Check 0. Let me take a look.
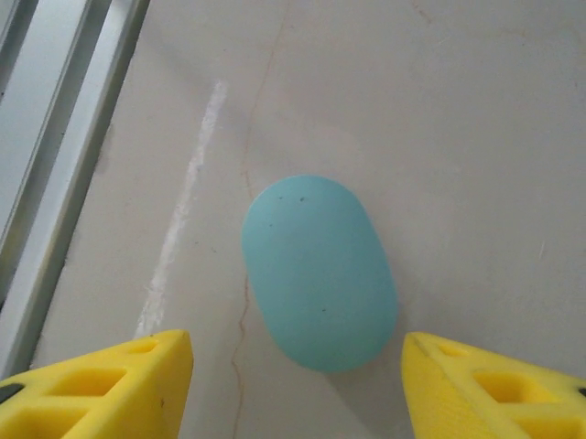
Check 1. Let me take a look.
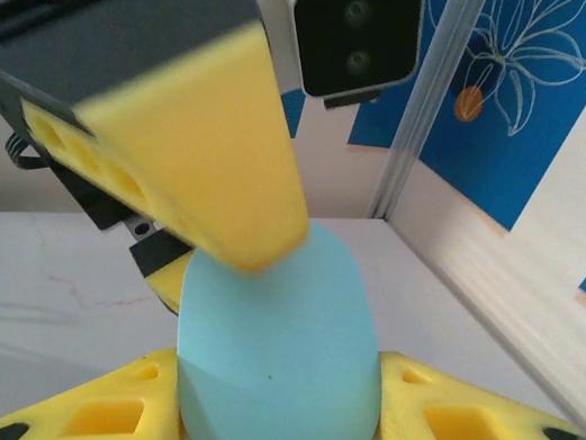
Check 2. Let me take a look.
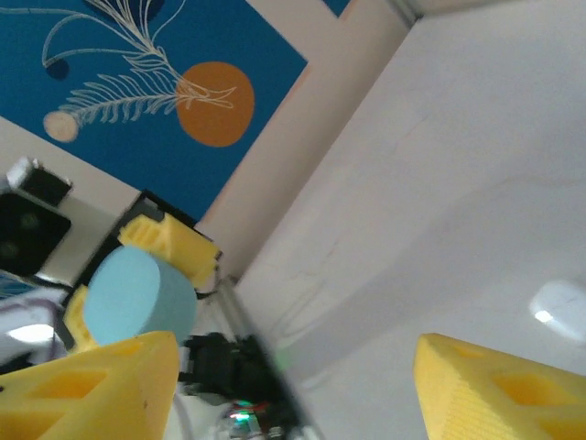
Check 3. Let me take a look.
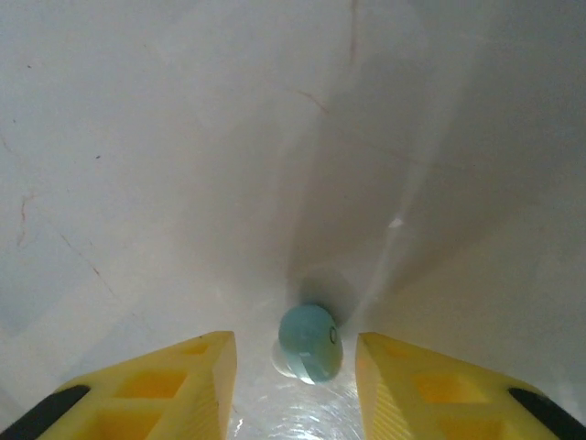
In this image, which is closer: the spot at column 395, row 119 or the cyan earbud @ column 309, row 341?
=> The spot at column 395, row 119 is closer.
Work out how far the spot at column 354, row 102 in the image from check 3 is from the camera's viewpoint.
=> The camera is 0.063 meters from the spot at column 354, row 102 in the image from check 3.
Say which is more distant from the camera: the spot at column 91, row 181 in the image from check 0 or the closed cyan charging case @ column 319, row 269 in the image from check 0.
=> That's the spot at column 91, row 181 in the image from check 0.
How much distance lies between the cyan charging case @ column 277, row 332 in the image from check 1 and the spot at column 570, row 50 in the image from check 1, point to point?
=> About 0.686 meters.
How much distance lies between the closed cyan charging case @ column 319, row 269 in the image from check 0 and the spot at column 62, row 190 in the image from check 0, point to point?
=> Close to 0.103 meters.
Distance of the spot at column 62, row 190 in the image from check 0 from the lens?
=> 0.137 meters, roughly.
